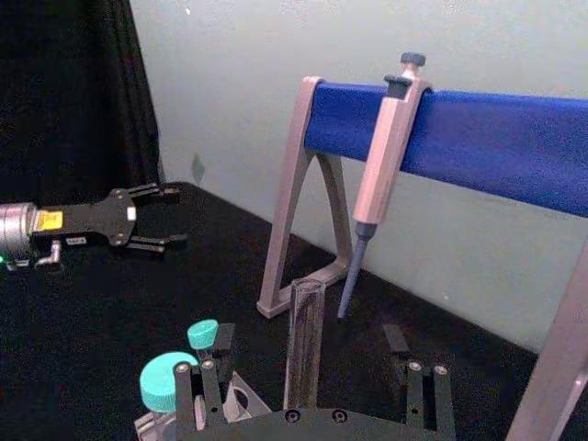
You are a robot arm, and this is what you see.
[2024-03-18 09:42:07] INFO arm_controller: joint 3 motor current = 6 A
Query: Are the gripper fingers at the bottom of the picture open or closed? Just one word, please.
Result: Open
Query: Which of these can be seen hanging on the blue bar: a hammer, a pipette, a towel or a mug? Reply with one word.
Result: Pipette
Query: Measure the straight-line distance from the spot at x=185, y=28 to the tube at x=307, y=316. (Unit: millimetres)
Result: Around 729 millimetres, point to point.
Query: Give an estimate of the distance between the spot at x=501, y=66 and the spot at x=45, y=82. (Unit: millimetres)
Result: 923 millimetres or so.
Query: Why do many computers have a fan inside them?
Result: The fan moves air over hot parts such as the processor to keep them from overheating.
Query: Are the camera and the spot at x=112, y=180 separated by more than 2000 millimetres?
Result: no
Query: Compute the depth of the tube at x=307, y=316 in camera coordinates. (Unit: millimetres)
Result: Maybe 193 millimetres.
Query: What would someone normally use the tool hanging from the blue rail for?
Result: It is normally used to draw up and dispense small, measured amounts of liquid.
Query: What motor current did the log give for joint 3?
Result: 6 A
